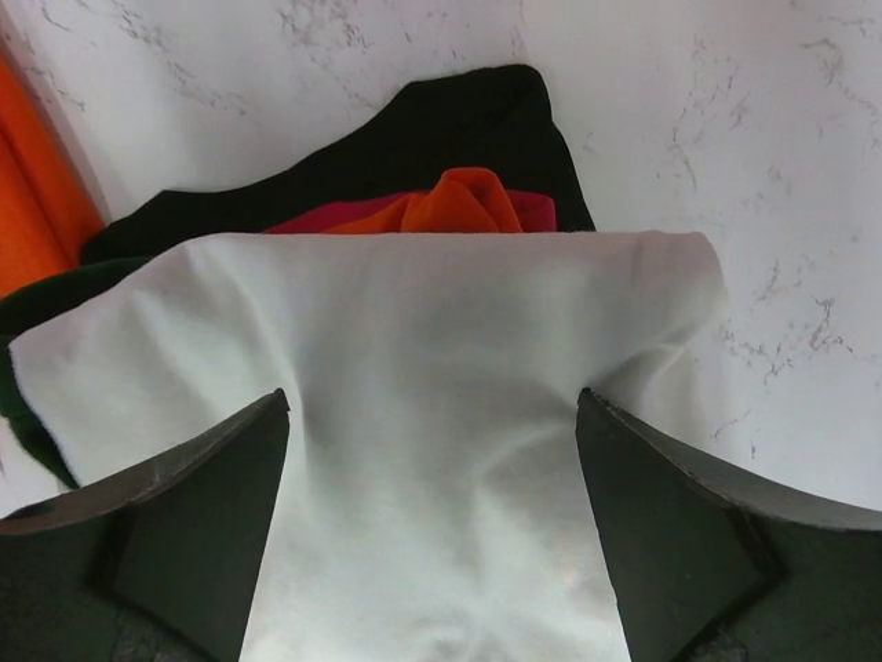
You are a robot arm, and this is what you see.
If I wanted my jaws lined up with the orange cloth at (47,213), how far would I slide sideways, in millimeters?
168 mm left.
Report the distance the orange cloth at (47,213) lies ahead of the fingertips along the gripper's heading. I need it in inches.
4 in.
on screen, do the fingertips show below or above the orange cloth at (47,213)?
Below.
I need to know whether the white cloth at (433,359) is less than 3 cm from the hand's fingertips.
Yes.
